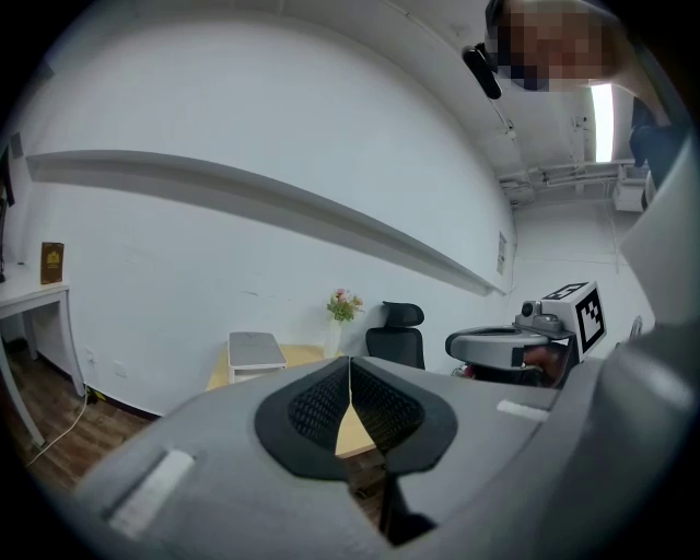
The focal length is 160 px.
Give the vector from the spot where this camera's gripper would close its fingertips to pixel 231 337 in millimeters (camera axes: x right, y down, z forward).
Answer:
(-526, 206, 493)

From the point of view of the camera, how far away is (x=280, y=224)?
0.80 m

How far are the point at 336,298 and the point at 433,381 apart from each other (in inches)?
30.02

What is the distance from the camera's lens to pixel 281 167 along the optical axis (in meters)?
0.62

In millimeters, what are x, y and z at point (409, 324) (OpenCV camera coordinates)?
(410, 325, 1091)

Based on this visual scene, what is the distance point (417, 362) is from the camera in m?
1.07

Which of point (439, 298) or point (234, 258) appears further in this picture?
point (439, 298)

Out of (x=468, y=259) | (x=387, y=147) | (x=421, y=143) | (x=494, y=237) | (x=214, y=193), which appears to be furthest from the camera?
(x=494, y=237)

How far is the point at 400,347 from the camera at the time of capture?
41.60 inches

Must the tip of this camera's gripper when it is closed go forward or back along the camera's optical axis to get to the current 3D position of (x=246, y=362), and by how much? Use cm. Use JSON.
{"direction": "forward", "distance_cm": 37.5}

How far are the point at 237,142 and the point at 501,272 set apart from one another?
3244 millimetres

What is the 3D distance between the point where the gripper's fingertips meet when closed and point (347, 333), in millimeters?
981

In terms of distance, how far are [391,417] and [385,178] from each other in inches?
41.48

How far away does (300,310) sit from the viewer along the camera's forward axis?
88.7 centimetres

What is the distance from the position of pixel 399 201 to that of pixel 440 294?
1.01m

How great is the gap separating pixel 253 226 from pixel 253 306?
0.41 meters

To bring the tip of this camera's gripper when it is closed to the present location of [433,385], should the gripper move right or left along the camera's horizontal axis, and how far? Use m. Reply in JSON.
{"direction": "right", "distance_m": 0.029}

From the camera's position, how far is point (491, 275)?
5.868 feet

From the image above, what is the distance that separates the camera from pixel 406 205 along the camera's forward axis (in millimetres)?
961

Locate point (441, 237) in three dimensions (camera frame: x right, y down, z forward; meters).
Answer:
(0.695, -0.307, 1.157)

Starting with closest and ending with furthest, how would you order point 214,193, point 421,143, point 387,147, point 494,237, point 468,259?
1. point 214,193
2. point 387,147
3. point 421,143
4. point 468,259
5. point 494,237

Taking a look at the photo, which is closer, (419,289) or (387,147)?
(387,147)

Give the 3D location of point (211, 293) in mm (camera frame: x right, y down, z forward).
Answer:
(-686, 78, 672)

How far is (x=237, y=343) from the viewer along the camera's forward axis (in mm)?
574

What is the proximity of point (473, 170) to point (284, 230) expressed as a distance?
2096 millimetres

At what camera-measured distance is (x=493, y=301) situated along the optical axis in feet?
7.59

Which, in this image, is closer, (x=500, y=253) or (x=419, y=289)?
(x=419, y=289)
